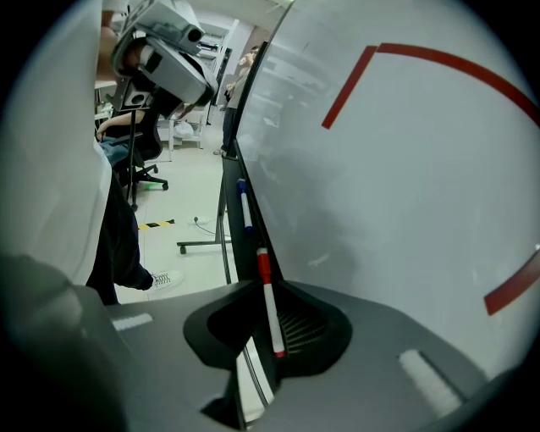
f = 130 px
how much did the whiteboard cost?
I can't tell the whiteboard's price from the photo.
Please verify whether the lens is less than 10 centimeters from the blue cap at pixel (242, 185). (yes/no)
No
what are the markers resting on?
They're on the dark ledge running along the bottom of the whiteboard.
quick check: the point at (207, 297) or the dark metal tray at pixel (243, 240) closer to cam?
The point at (207, 297)
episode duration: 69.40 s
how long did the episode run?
69.40 s
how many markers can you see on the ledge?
Two markers.
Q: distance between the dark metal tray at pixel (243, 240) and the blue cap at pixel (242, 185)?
10.4 centimeters
